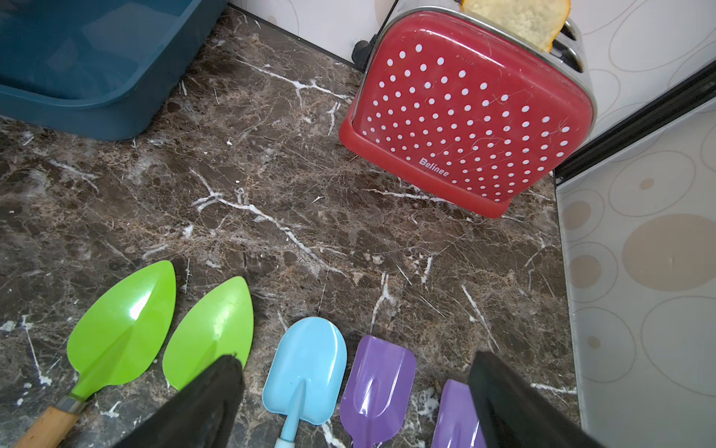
Input: how far apart the purple shovel near x=377, y=377 and the teal storage box near x=78, y=112
Report lengths in mm.
Output: 377 mm
Input: Guess how far the red polka-dot toaster near x=465, y=123 is from the lens. Report lengths in mm.
Output: 281 mm
Input: What's the distance to the spot at pixel x=608, y=235 from the camera position, in mm?
Output: 428 mm
Input: Please give distance of the red polka-dot toaster near x=465, y=123 from the spot at pixel x=360, y=354. Report lengths in mm.
Output: 260 mm
Input: Need depth of the light blue shovel near x=309, y=360 from the camera. Report lengths in mm.
Output: 255 mm
Input: What distance is the spot at pixel x=360, y=354 from the camera at, in mm?
Output: 261 mm
Input: What's the camera depth reading for the purple shovel near x=377, y=377, in mm?
Output: 259 mm
